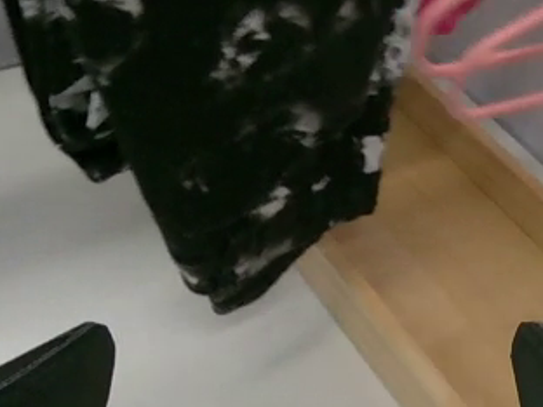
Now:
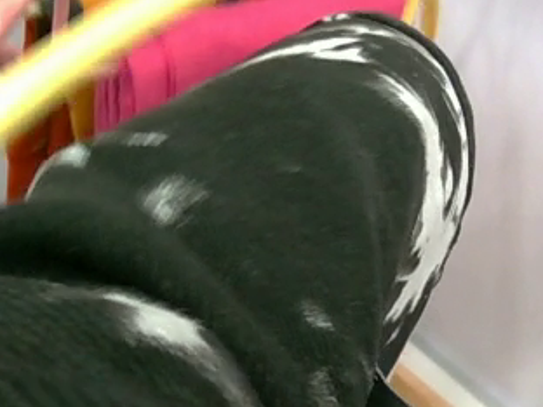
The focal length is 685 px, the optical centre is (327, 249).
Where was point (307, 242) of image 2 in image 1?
moved
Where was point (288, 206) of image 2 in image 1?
moved
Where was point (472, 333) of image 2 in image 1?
out of view
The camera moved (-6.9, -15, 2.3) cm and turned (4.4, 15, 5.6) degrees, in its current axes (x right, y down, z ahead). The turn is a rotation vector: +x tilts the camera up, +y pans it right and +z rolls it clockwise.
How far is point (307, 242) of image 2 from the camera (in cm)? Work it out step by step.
In image 1: it moved, so can't triangulate
Depth by eye ~ 10.3 cm
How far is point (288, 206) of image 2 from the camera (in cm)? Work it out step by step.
In image 1: it moved, so can't triangulate
Depth by eye ~ 10.6 cm
